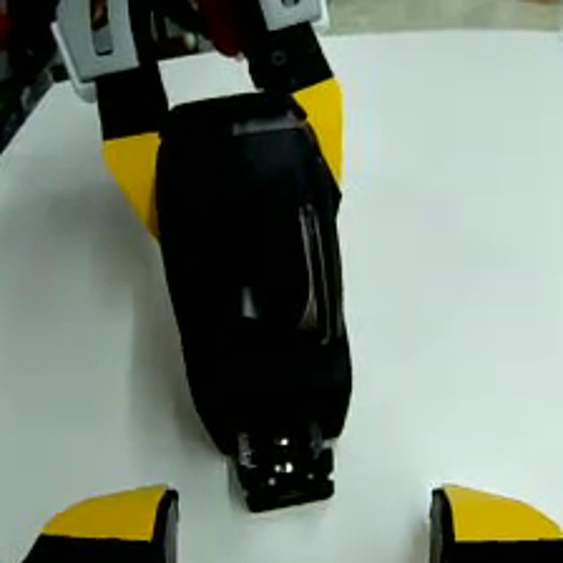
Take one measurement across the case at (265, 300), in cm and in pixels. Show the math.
Actual size ≈ 4.5 cm
Endpoints: (173, 308), (344, 295)
Size in the image = √((344 - 173)² + (308 - 295)²) = 171 px
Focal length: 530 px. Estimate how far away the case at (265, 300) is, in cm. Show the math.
Depth = focal length · actual size / size in the image = 530 · 4.5 / 171 = 13.9 cm
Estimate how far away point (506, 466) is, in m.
0.14
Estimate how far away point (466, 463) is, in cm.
14.1
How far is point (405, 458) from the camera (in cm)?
14.5
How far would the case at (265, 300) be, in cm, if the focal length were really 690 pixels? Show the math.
Depth = focal length · actual size / size in the image = 690 · 4.5 / 171 = 18.2 cm
